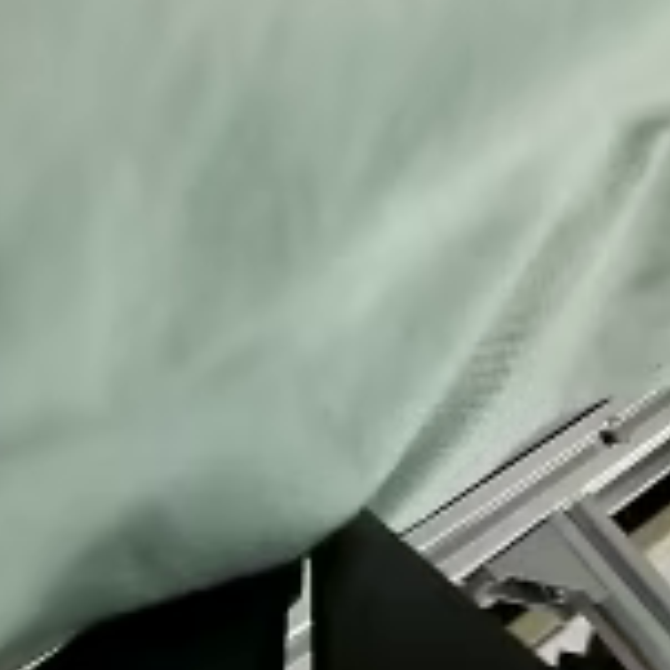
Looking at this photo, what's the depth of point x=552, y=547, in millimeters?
340 mm.
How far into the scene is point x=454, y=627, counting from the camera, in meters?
0.119 m.
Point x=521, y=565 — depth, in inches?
13.1 in.
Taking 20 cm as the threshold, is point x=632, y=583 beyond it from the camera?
Yes.
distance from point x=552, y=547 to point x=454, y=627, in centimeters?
23.1 cm.
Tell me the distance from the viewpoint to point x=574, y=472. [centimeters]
34.8 cm.
